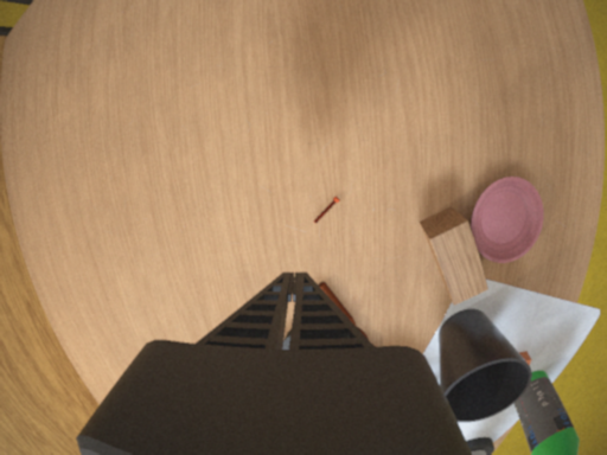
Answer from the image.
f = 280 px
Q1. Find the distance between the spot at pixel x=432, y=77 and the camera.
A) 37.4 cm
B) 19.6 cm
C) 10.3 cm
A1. B

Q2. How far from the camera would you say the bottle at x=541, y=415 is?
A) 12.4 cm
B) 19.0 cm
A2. B

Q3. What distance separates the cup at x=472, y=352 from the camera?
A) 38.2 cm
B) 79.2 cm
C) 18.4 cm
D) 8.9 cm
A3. C

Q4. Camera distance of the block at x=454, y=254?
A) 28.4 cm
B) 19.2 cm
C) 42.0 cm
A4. B

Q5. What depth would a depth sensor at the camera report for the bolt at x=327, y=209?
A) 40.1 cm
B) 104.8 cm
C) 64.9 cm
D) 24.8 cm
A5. D

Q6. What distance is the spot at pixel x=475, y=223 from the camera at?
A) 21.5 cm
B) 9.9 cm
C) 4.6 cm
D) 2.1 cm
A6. A

